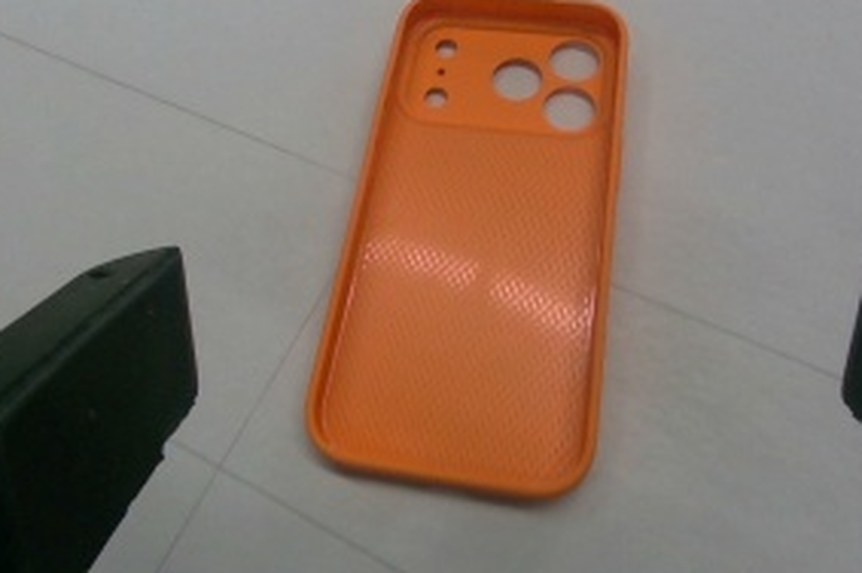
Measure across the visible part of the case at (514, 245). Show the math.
Physical size ≈ 7.8 cm
Endpoints: (348, 229), (611, 255)
Apparent size = √((611 − 348)² + (255 − 229)²) = 264 px
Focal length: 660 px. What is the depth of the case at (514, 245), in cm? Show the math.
Distance = focal length × physical size ÷ apparent size = 660 × 7.8 ÷ 264 = 19.5 cm
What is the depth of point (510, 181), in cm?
20.7
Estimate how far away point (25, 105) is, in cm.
23.5
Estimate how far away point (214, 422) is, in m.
0.184
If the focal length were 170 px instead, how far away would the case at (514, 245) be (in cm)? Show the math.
Distance = focal length × physical size ÷ apparent size = 170 × 7.8 ÷ 264 = 5.0 cm
